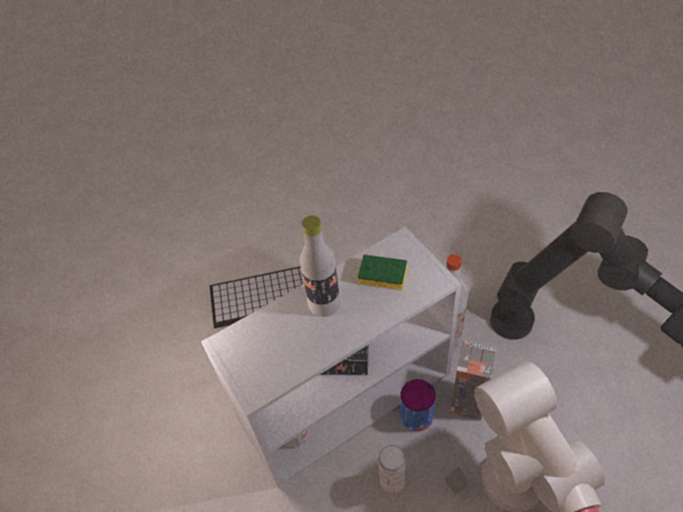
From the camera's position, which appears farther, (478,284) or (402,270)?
(478,284)

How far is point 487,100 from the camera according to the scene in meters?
2.090

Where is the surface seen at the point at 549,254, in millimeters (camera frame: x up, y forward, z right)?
(3, 1305, 417)

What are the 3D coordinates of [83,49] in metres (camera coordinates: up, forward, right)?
(0.769, 2.428, -0.963)

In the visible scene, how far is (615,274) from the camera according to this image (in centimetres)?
130.9

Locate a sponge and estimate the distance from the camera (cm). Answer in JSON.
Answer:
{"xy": [382, 271], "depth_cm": 122.3}

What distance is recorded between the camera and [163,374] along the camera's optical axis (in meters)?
1.559

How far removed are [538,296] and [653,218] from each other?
1.384ft

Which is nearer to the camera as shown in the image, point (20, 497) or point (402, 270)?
point (402, 270)

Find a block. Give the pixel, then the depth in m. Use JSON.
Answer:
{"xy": [457, 480], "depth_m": 1.322}

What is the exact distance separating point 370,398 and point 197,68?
4.639ft

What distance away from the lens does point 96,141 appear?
210.2 cm

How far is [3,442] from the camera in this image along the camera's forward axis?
148.0 cm

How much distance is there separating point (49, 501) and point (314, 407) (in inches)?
24.56

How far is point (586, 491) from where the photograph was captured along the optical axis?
1.191 m

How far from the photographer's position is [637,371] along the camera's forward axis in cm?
147.7

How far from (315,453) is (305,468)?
0.038 m

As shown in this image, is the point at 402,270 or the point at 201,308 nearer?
the point at 402,270

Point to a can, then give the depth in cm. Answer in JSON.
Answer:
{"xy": [417, 404], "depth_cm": 134.7}

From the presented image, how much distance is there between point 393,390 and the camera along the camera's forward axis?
1478 mm

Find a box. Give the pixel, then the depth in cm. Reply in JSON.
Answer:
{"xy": [471, 377], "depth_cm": 129.3}
